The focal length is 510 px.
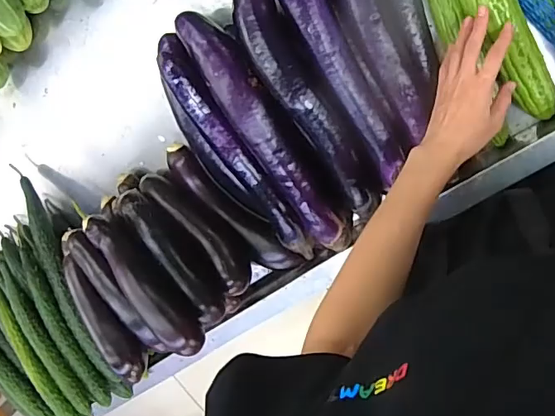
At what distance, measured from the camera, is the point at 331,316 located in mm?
437

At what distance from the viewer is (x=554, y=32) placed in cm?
49.8

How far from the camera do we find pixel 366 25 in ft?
1.768

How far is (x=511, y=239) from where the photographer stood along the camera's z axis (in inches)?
17.58

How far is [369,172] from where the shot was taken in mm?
591

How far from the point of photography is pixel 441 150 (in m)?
0.485

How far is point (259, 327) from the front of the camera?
0.757 metres

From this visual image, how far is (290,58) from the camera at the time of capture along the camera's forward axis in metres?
0.556

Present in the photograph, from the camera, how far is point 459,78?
1.615 feet
